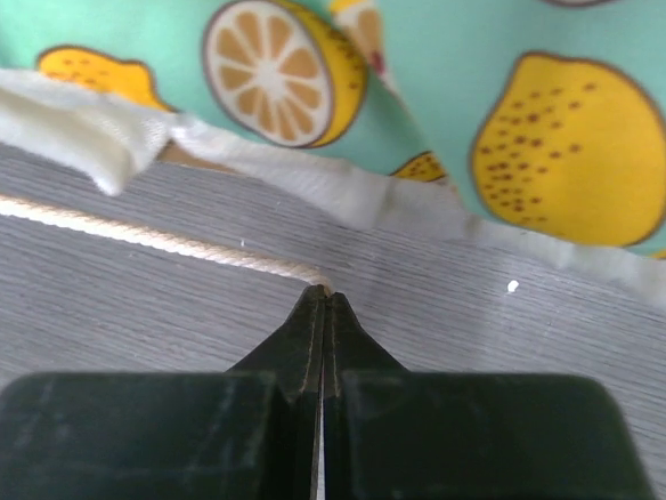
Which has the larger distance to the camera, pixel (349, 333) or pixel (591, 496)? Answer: Pixel (349, 333).
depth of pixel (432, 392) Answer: 3.4 centimeters.
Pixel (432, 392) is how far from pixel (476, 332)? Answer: 15.9 centimeters.
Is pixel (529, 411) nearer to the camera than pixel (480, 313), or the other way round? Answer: Pixel (529, 411).
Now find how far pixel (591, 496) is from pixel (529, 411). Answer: 0.6 centimeters.
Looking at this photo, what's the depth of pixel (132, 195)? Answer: 20.0 centimeters.
